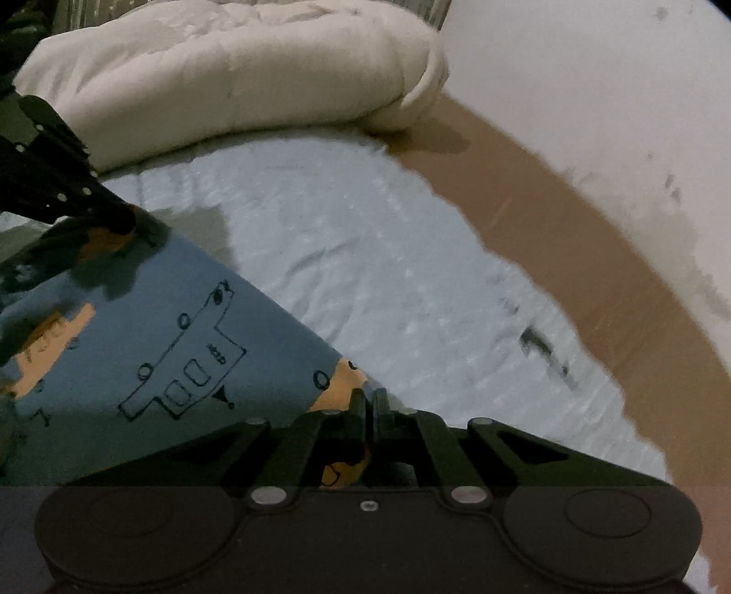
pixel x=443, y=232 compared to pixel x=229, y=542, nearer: pixel x=229, y=542
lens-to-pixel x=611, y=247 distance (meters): 0.636
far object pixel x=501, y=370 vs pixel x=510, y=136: pixel x=510, y=136
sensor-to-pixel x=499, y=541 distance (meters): 0.043
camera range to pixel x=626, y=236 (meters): 0.734
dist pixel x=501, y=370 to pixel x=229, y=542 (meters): 0.228
